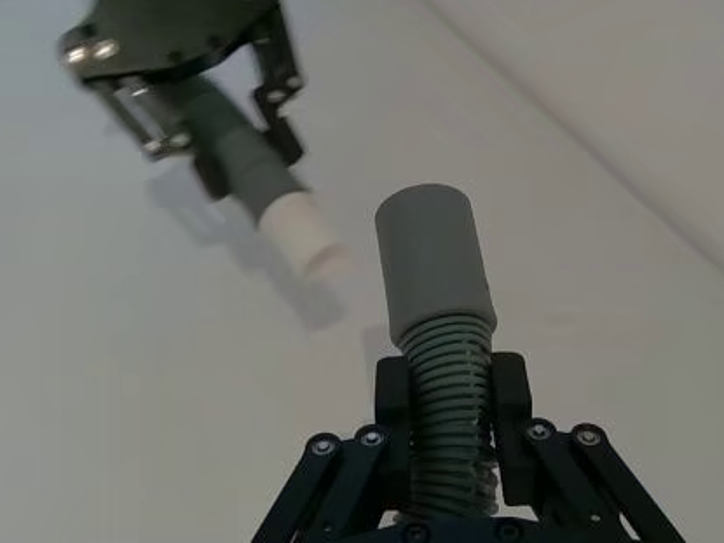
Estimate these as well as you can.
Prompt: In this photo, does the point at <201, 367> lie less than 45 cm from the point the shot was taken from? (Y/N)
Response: Y.

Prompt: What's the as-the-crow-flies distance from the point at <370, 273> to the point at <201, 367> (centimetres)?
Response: About 10.6 cm apart.

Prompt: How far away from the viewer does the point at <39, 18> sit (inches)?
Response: Approximately 18.8 in.

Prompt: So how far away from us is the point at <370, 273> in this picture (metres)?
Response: I'd estimate 0.385 m.

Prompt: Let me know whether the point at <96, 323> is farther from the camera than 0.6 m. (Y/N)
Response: N.

